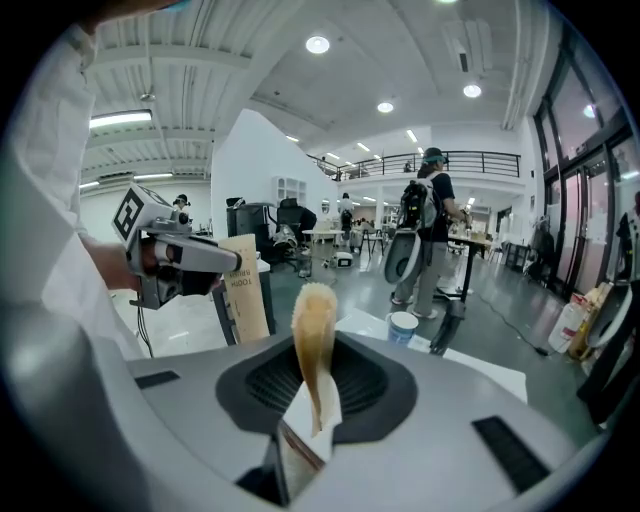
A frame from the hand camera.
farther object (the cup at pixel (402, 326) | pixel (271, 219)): pixel (271, 219)
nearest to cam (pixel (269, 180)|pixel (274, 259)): pixel (274, 259)
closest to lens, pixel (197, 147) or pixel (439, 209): pixel (439, 209)
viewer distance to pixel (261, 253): 7.8 feet
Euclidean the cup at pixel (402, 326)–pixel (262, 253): 7.8 feet
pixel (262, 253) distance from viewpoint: 7.9 feet
